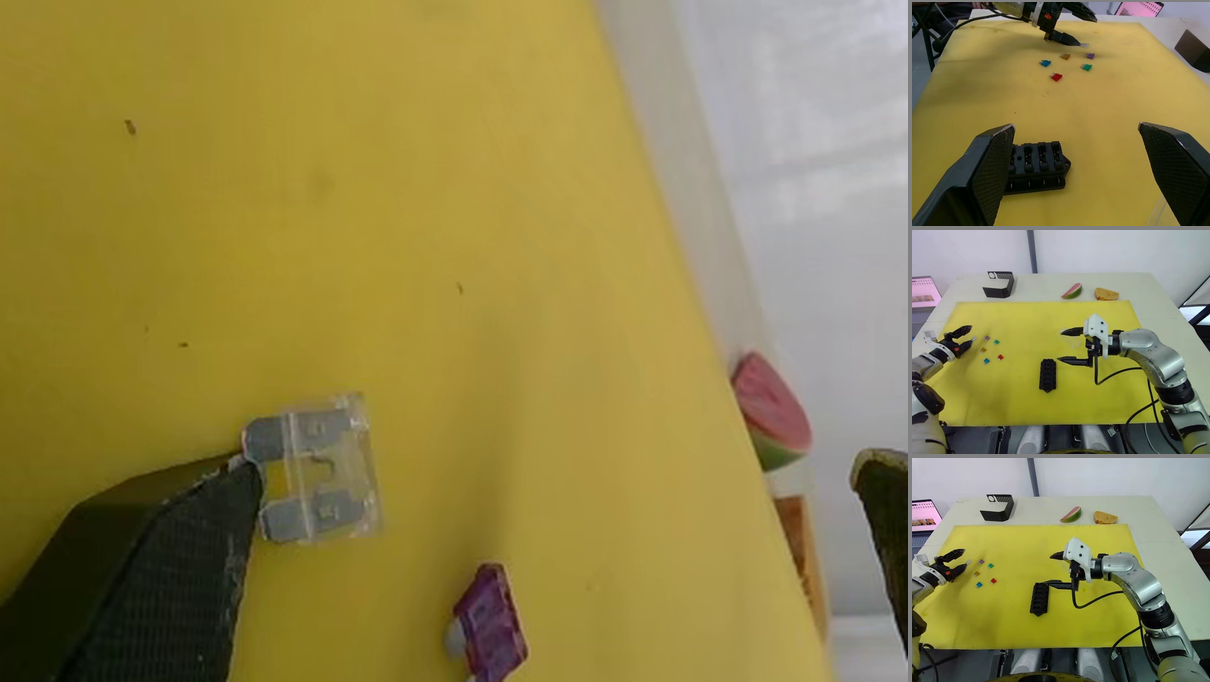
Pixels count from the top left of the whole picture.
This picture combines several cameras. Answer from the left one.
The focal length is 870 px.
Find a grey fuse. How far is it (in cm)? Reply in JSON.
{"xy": [315, 472], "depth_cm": 10.4}
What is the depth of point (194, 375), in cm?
9.6
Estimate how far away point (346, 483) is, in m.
0.106
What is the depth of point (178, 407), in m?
0.093
